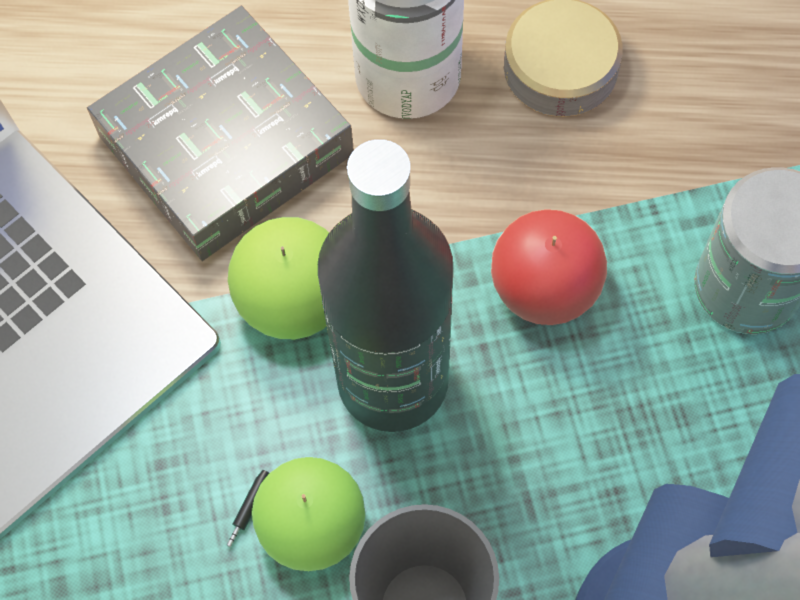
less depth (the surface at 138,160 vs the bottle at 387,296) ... the bottle at 387,296
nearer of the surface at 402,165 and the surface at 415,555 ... the surface at 402,165
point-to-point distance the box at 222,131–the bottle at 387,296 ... 28.4 centimetres
